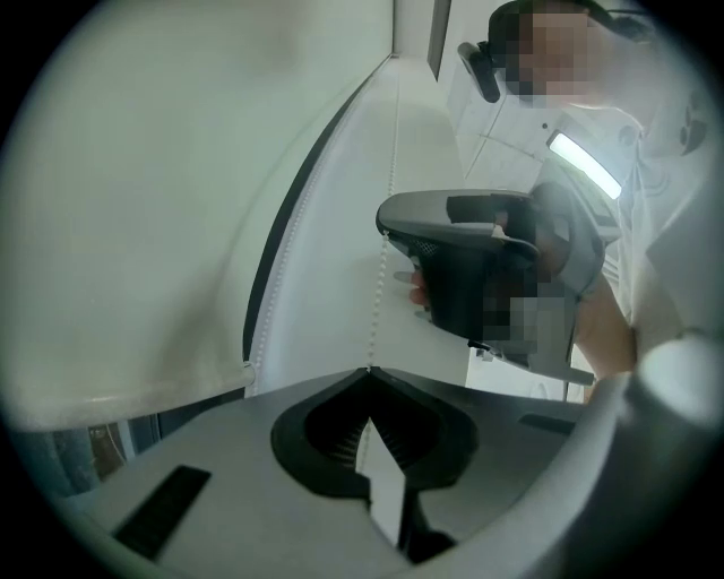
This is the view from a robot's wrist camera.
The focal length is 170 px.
The depth of the spot at pixel x=385, y=325 is 0.163 m.
Of the two, the spot at pixel x=330, y=244 and the spot at pixel x=431, y=276, the one nearest the camera is the spot at pixel x=431, y=276.
Straight-line distance, the spot at pixel x=465, y=222 to the spot at pixel x=431, y=276: 0.048 m.
In this image, the depth of the spot at pixel x=442, y=351 is roughly 0.149 m.
The distance from the camera to the spot at pixel x=483, y=179 is 1.471 m.
Comparing the spot at pixel x=465, y=222 with the spot at pixel x=338, y=157, the nearer to the camera is the spot at pixel x=465, y=222.
In the real scene, the spot at pixel x=338, y=157 and the spot at pixel x=385, y=325 are separated by 0.263 m, point to point.
